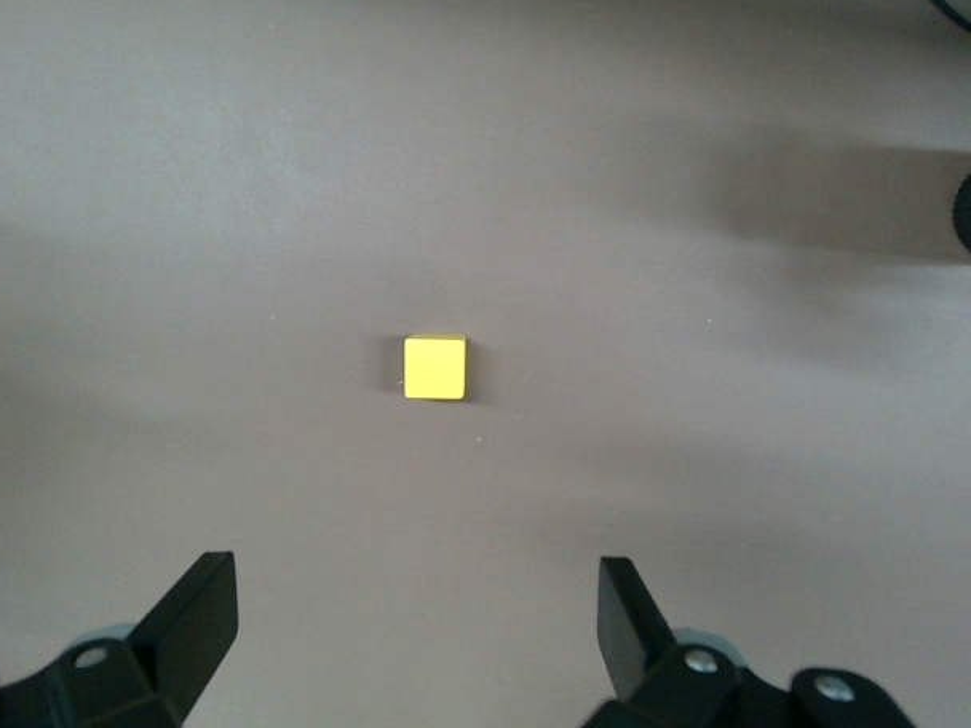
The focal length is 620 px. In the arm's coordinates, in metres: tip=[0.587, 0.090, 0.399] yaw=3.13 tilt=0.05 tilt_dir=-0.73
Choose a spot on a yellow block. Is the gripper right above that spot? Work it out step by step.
Yellow block: pixel (433, 356)
Spot straight below the gripper: (465, 381)
Error right in the picture ~ -0.027 m
Error up in the picture ~ 0.021 m
Picture right, in the arm's axes = (cos(yaw), sin(yaw)) = (cos(3.13), sin(3.13)) = (-1.000, 0.012)
Picture up, in the arm's axes = (-sin(yaw), cos(yaw)) = (-0.012, -1.000)
Move = error right * picture right + error up * picture up = -0.027 * (-1.000, 0.012) + 0.021 * (-0.012, -1.000) = (0.027, -0.021) m
Target = tip + move = (0.587, 0.090) + (0.027, -0.021) = (0.614, 0.069) m
Length of the move = sqrt(0.027**2 + (-0.021)**2) = 0.034 m
Lined up (within 0.02 m)? 0.034 >= 0.02, so no
